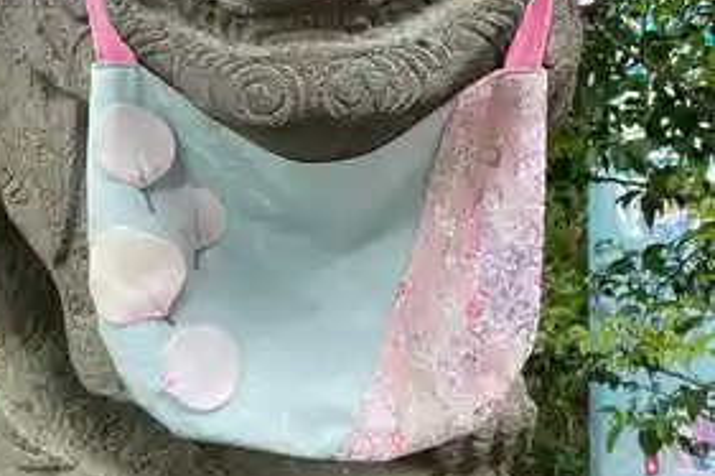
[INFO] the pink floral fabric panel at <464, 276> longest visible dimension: 32 cm.
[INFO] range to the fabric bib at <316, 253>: 177 cm.
